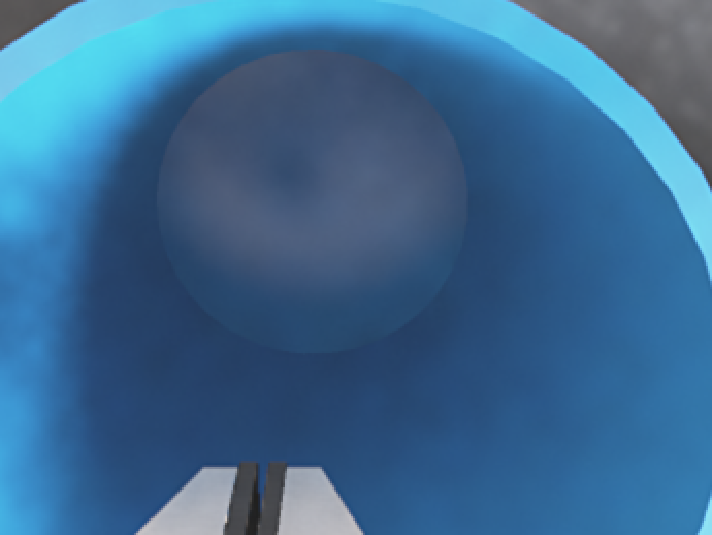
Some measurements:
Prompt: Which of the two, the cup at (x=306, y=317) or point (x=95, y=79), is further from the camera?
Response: the cup at (x=306, y=317)

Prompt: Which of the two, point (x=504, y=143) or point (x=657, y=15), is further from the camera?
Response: point (x=657, y=15)

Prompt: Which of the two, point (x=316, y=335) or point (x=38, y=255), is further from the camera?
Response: point (x=316, y=335)

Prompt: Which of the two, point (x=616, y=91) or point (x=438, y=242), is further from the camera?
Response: point (x=438, y=242)

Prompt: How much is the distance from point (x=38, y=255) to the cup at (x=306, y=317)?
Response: 2.7 inches

